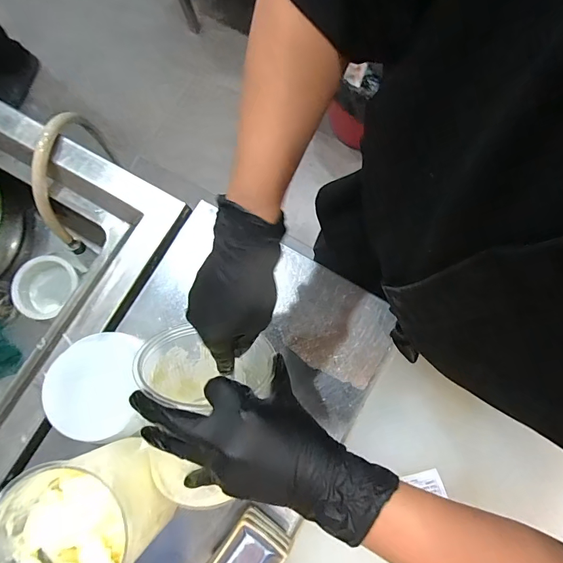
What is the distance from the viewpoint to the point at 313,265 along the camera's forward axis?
0.487 m

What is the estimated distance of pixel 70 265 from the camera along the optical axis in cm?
85.1

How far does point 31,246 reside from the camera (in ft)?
2.907

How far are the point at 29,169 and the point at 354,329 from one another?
1.644 ft

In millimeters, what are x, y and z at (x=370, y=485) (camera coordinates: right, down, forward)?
(65, 147, 269)

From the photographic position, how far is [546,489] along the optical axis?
0.331 metres

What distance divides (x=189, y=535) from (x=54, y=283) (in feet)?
1.988

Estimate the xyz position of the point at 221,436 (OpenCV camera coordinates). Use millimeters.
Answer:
(-41, 112, 281)

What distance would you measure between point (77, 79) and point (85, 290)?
4.550ft

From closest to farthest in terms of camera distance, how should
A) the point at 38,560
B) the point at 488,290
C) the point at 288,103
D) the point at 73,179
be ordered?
the point at 488,290, the point at 288,103, the point at 38,560, the point at 73,179

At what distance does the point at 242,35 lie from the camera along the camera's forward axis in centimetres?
158.6

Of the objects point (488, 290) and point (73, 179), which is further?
point (73, 179)

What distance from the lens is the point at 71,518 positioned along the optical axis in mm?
376

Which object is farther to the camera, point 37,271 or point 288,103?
point 37,271

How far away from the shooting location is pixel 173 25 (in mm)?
1565

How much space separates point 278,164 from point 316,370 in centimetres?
27.7

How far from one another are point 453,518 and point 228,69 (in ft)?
5.454

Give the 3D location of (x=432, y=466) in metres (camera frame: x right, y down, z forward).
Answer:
(0.165, 0.200, 0.401)

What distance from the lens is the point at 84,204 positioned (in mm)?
549

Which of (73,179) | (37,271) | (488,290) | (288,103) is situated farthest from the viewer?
(37,271)

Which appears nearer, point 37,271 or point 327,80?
point 327,80

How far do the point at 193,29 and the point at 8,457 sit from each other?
1.609m

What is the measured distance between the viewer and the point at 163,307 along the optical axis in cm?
50.8
